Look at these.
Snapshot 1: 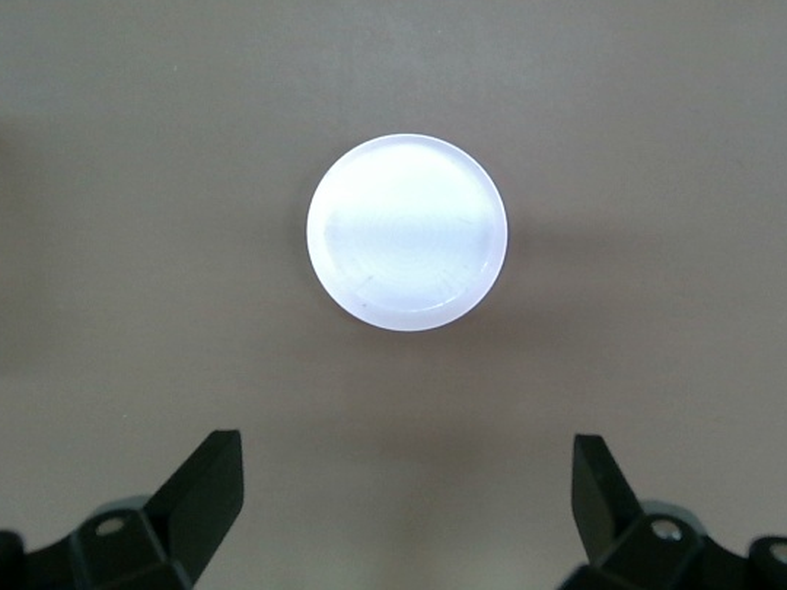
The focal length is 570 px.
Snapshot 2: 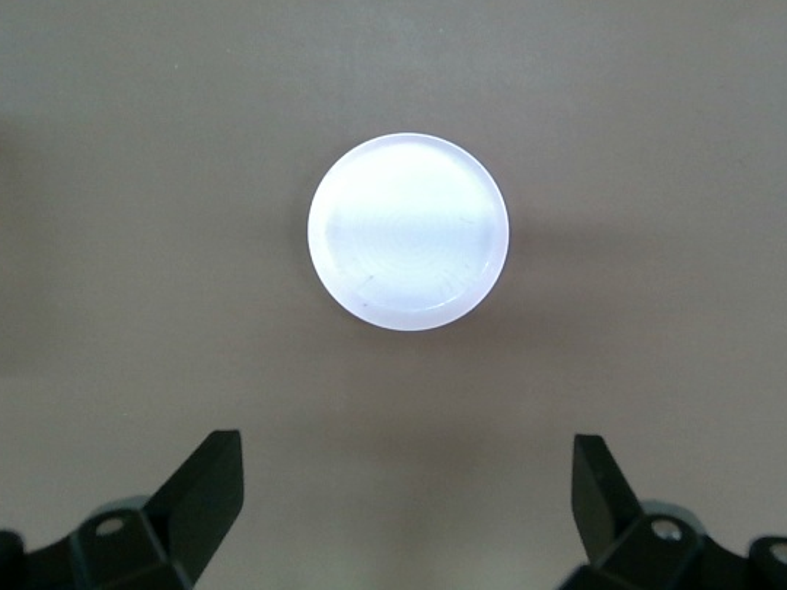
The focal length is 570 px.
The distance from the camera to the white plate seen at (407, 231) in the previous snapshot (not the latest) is 53.0 centimetres.
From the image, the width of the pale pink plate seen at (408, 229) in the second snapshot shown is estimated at 18.5 centimetres.
